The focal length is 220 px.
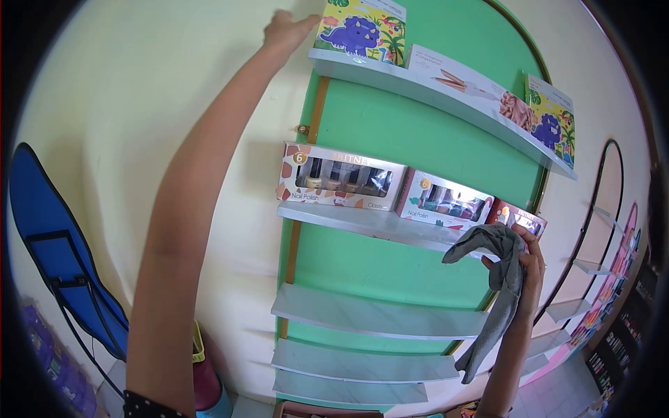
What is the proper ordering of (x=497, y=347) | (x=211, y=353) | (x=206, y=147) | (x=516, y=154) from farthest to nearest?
(x=211, y=353) > (x=516, y=154) > (x=497, y=347) > (x=206, y=147)

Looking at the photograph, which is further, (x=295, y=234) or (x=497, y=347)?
(x=295, y=234)

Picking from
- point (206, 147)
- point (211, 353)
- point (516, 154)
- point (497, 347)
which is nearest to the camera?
point (206, 147)

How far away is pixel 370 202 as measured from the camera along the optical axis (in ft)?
1.226

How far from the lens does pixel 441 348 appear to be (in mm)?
593

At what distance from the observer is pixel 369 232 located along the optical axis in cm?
32.0

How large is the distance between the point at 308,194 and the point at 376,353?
1.816 feet

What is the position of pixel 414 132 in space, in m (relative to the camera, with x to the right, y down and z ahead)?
(0.153, -0.164, 0.379)

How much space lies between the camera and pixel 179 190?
0.462 feet

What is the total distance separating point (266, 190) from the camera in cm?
43.6

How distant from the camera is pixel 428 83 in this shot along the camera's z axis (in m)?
0.242

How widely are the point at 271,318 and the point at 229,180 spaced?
404 millimetres

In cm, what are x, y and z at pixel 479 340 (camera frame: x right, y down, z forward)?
(16.4, 14.2, 17.3)

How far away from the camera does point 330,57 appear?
233mm

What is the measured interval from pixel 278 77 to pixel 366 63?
8.11 inches

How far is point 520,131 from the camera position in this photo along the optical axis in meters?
0.238

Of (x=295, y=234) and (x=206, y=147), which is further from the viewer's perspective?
(x=295, y=234)

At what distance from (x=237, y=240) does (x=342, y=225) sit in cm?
29.6

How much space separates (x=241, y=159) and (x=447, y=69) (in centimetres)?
43.1

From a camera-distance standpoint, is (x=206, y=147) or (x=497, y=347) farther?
(x=497, y=347)

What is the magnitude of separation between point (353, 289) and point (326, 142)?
13.42 inches

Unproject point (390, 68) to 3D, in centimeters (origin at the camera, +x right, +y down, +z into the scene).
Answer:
(7.5, -20.2, 23.4)

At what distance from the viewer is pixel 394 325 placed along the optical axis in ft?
1.363
